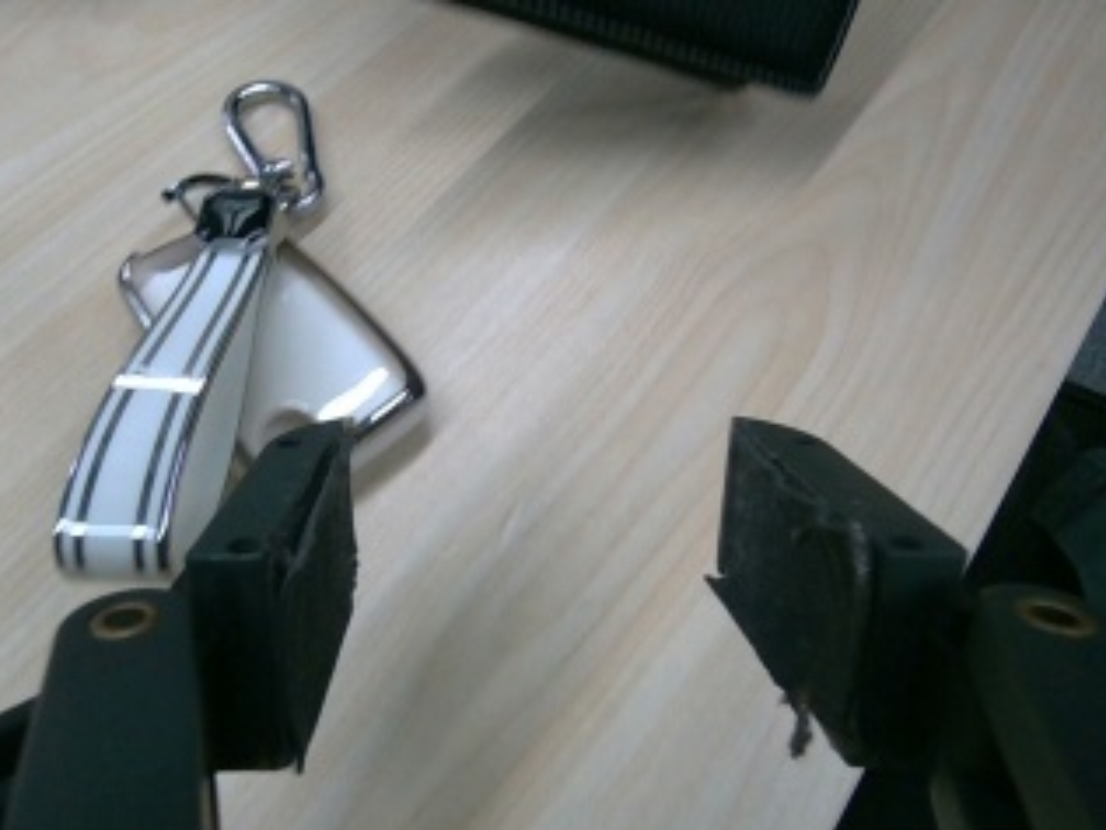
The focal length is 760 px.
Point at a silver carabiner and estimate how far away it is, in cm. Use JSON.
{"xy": [253, 96], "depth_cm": 20.3}
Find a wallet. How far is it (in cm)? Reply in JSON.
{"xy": [740, 43], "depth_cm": 17.2}
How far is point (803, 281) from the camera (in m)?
0.184
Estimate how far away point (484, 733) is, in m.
0.138
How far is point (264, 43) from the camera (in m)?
0.211
